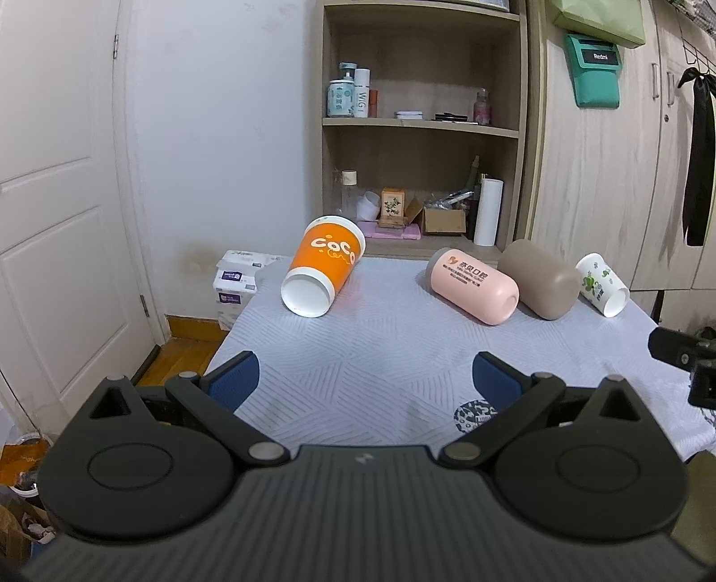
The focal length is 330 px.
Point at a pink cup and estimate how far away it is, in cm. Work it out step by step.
Location: (475, 284)
Edge pixels: (459, 307), (485, 263)
Apparent span = sqrt((485 - 459)^2 + (307 - 263)^2) = 51 px
Physical span: about 6.1 cm
Depth = focal length * physical span / apparent span = 330 * 6.1 / 51 = 39.5 cm
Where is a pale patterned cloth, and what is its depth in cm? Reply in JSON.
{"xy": [381, 358], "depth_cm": 32.1}
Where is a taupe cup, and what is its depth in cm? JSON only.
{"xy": [539, 278], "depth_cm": 37.1}
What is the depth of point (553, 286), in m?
0.357
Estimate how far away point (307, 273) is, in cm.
36.6
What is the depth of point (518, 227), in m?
0.781
